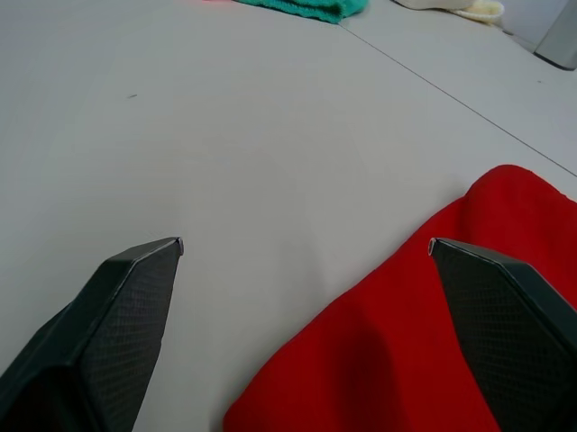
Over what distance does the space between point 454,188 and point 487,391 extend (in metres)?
0.160

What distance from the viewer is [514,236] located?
6.89 inches

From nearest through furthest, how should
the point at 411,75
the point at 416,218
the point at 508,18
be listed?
the point at 416,218
the point at 411,75
the point at 508,18

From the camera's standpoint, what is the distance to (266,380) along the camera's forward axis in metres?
0.108

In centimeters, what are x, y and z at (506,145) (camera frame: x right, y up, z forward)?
(17.0, 5.3, 27.6)

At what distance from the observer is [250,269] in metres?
0.142

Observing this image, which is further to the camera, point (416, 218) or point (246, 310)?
point (416, 218)

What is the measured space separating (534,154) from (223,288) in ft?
0.890

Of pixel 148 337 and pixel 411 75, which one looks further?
pixel 411 75

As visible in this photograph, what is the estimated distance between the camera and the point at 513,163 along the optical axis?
0.844ft

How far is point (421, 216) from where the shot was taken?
0.187 metres

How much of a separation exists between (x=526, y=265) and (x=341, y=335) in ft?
0.227

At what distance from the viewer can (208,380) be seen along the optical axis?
4.20 inches

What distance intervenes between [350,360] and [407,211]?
0.097 m

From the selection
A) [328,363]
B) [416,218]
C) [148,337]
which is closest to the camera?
[148,337]

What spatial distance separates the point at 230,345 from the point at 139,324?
0.164 feet

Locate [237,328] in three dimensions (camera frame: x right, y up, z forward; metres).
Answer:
(-0.018, -0.040, 0.122)

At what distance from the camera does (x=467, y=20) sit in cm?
56.1

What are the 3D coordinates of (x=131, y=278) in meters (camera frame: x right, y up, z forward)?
(-0.031, -0.013, 0.070)

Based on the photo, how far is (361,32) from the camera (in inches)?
15.31

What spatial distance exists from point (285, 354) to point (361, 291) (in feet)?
0.138

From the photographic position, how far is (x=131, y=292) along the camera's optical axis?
6.9 cm
